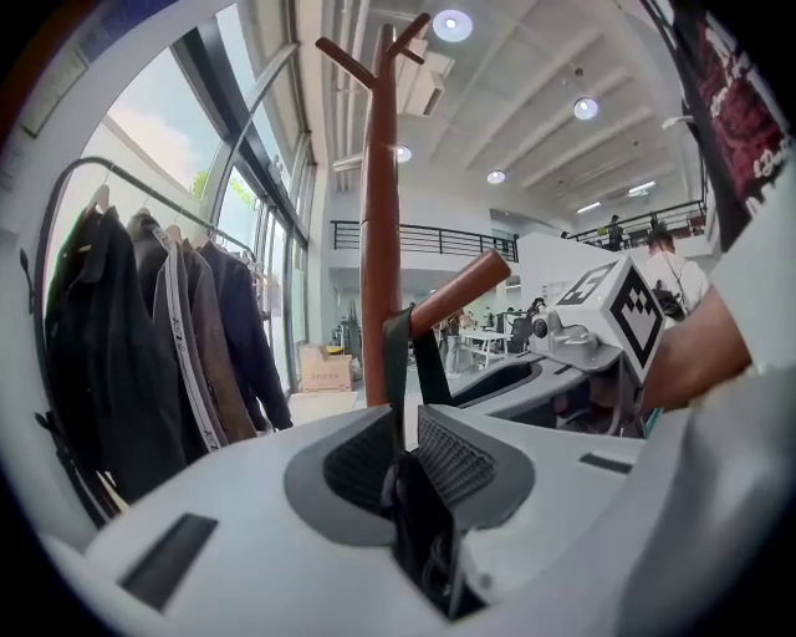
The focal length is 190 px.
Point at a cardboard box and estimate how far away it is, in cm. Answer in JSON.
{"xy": [327, 367], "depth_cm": 251.1}
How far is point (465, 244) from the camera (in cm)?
511.1
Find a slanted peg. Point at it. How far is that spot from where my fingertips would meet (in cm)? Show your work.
Where the fingertips would meet: pixel (412, 401), depth ≈ 11.0 cm
Slanted peg: pixel (463, 291), depth ≈ 9.6 cm
Forward = object depth - fingertip depth = 9.6 - 11.0 = -1.4 cm
Right of the fingertips ≈ 2.5 cm
Down from the fingertips ≈ -6.6 cm
Total distance = √(forward² + right² + down²) = √((-1.4)² + 2.5² + (-6.6)²) = 7.2 cm
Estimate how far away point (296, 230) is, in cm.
265.2
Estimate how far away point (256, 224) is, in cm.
150.4
